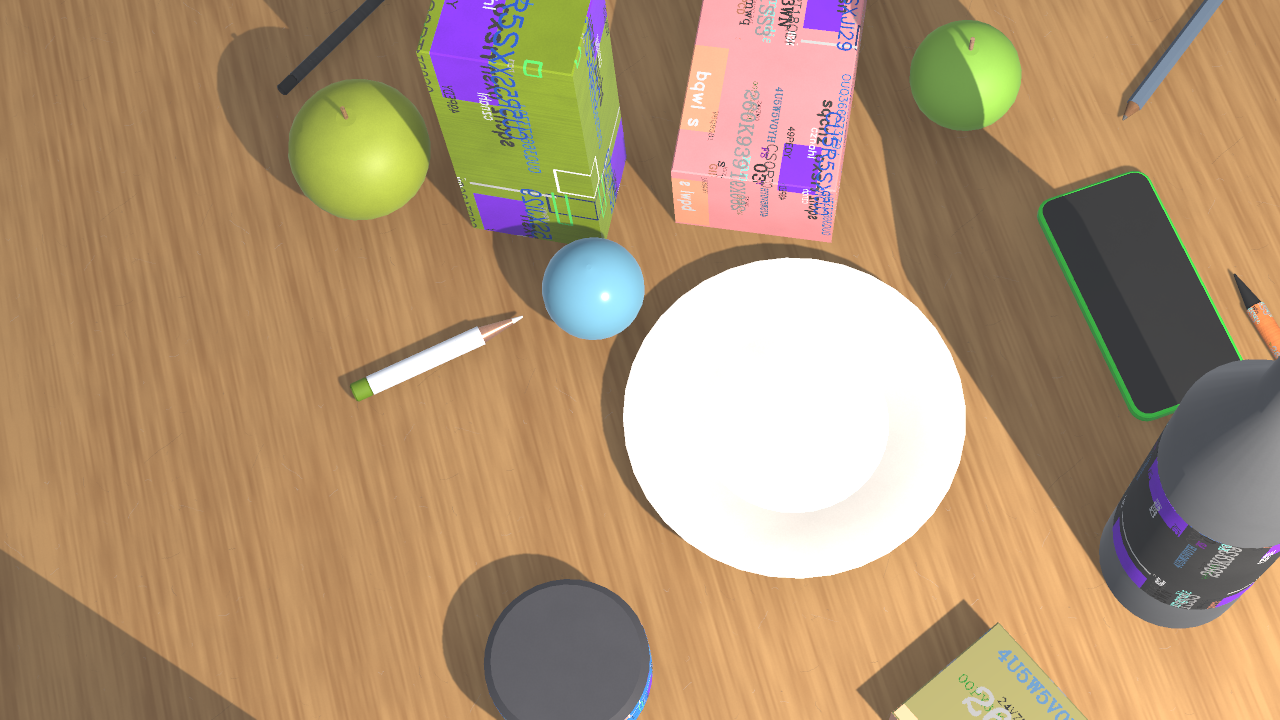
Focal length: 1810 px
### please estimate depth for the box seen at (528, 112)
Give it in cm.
90.7

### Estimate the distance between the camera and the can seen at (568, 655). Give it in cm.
92.0

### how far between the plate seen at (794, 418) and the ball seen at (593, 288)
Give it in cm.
13.2

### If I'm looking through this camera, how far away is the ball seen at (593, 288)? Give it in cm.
97.5

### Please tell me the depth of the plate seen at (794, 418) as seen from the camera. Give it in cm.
99.4

